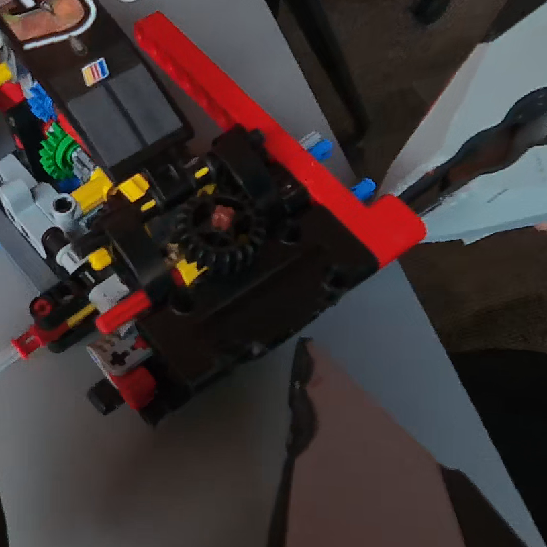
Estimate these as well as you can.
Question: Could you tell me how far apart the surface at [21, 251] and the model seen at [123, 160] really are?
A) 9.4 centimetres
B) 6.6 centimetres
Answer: B

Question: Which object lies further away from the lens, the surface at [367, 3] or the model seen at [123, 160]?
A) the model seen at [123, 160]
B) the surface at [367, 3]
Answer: B

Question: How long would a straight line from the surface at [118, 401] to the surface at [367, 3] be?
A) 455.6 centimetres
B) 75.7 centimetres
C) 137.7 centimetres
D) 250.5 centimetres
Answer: C

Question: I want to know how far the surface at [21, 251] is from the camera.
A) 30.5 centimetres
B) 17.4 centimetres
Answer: B

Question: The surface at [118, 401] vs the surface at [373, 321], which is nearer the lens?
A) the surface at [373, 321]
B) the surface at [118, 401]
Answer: B

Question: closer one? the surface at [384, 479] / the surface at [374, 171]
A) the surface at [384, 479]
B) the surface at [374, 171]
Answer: A

